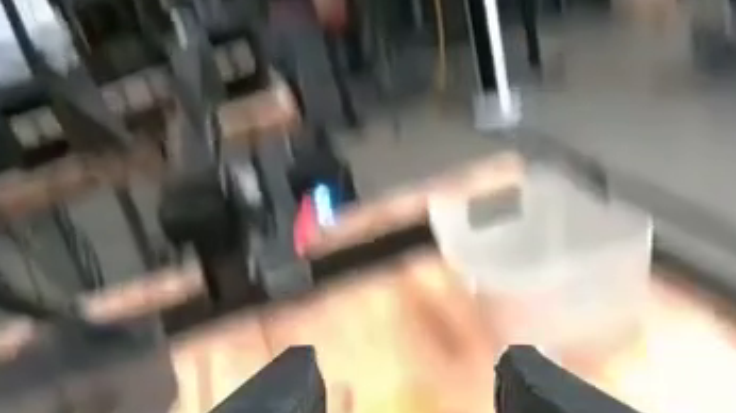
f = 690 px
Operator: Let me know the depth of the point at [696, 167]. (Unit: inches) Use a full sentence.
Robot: From the lens, the point at [696, 167] is about 108.9 inches away.
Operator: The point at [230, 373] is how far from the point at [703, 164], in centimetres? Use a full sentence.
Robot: distance from the point at [703, 164] to the point at [230, 373] is roughly 264.8 centimetres
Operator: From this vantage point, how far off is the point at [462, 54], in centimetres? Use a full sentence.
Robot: The camera is separated from the point at [462, 54] by 368.4 centimetres.
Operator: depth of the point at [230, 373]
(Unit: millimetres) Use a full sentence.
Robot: From where the picture was taken, the point at [230, 373] is about 567 millimetres away.
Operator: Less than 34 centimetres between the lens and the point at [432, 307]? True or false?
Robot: false
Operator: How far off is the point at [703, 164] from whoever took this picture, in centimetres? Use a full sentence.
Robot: Along the camera's viewing axis, the point at [703, 164] is 277.2 centimetres out.
